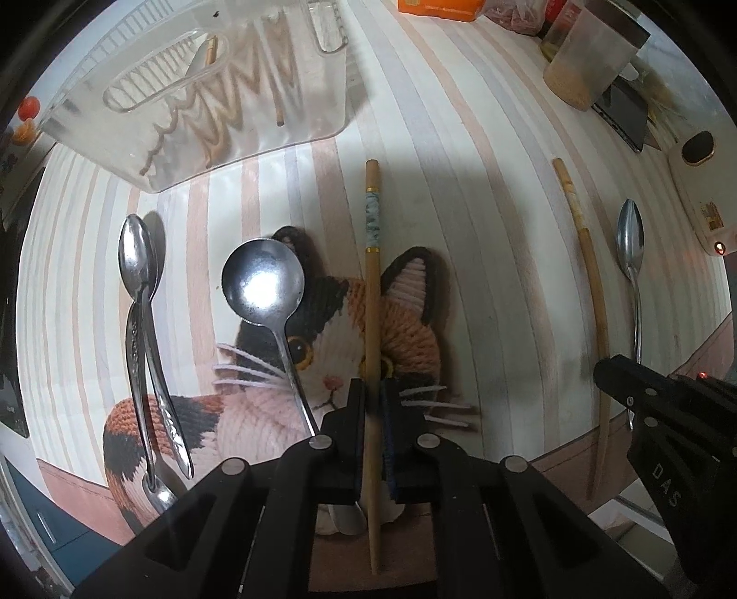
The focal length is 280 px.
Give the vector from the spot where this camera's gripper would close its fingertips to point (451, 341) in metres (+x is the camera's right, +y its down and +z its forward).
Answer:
(0.041, -0.020, 0.006)

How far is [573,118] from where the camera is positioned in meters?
0.162

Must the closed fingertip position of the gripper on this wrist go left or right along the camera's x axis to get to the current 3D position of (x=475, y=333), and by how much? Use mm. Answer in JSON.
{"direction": "right", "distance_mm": 54}

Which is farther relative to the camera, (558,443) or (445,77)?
(445,77)

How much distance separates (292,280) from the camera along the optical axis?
12.7cm

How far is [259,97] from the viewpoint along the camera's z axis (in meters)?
0.110

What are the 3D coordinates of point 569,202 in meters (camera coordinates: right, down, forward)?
(0.133, -0.074, 0.143)

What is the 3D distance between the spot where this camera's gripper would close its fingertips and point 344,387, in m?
0.013

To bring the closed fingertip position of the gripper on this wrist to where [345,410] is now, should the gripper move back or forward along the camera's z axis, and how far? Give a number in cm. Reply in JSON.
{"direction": "back", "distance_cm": 3.6}

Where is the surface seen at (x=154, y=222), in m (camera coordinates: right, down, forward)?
(-0.147, -0.061, 0.139)

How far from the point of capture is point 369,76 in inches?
6.19

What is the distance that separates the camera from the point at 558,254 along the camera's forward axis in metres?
0.145

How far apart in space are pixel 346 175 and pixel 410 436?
0.137 metres

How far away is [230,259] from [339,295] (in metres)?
0.058

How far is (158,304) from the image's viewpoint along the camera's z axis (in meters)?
0.134

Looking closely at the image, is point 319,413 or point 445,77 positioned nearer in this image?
point 319,413

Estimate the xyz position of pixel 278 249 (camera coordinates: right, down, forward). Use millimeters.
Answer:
(-45, -30, 127)

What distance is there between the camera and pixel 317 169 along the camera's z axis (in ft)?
0.479

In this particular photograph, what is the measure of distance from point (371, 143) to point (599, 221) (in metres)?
0.174

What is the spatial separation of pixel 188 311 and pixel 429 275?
136mm

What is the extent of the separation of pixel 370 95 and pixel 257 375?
0.196m

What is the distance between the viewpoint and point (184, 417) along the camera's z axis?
128 millimetres

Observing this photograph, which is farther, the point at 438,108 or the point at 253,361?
the point at 438,108

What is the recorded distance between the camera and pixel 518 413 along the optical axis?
134mm

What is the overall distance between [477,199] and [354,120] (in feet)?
0.308
